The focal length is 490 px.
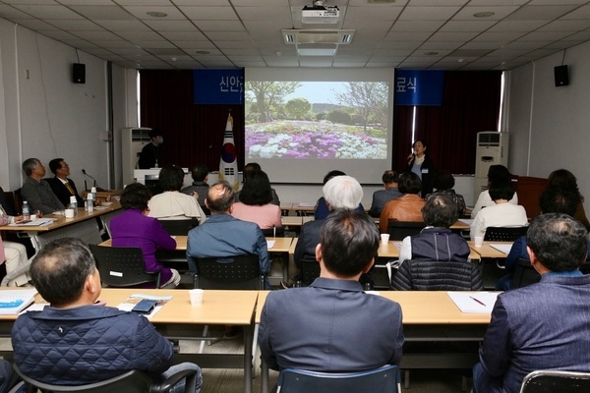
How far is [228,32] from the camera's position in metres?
6.46

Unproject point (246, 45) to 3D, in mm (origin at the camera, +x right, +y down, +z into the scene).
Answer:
(-732, -2269, 7301)

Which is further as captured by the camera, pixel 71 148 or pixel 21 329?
pixel 71 148

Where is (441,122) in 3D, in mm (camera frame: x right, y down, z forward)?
(2932, -1491, 9750)

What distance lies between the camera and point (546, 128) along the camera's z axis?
26.2 feet

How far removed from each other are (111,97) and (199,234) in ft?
21.8

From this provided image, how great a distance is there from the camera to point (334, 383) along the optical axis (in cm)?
147

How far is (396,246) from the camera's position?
374 centimetres

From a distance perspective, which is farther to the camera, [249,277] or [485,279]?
[485,279]

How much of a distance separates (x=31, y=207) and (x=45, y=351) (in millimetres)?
4743

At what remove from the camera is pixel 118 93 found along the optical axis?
9.40 m

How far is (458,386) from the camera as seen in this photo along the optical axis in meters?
3.11

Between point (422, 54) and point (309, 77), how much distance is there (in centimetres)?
229

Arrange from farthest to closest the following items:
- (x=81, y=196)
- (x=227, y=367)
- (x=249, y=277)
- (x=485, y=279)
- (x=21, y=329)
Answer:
1. (x=81, y=196)
2. (x=485, y=279)
3. (x=249, y=277)
4. (x=227, y=367)
5. (x=21, y=329)

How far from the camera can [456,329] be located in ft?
8.79

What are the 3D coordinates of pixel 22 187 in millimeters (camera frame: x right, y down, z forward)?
(-3286, -112, 5848)

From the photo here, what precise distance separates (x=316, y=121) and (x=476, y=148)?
3209 mm

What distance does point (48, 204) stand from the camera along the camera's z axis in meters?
5.92

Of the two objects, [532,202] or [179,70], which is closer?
[532,202]

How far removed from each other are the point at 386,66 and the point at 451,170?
2.53 metres

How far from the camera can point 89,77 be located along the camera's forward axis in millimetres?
8117

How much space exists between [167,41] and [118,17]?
1426mm

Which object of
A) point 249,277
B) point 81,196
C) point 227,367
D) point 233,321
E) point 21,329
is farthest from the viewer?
point 81,196
